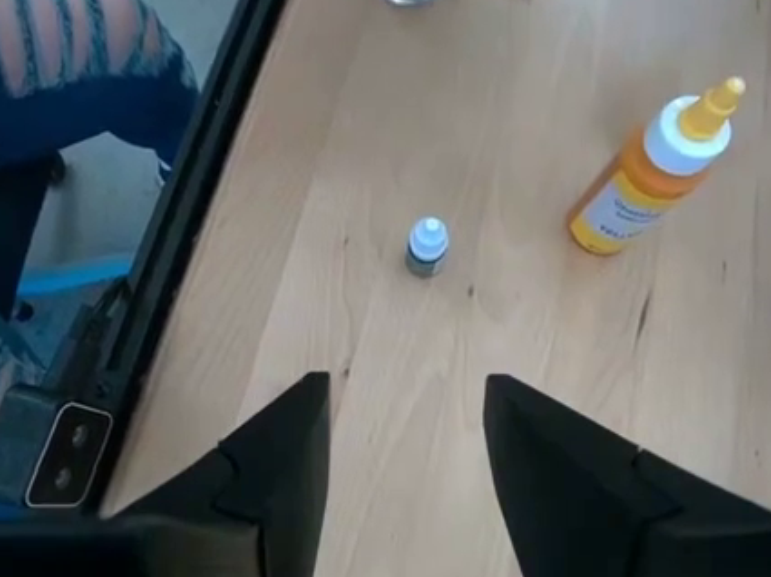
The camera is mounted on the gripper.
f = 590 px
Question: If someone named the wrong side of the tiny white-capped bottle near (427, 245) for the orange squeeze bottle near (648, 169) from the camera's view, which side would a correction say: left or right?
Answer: right

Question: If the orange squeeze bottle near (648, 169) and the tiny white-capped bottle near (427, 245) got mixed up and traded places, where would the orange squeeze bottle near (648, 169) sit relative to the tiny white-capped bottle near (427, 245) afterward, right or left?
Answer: left

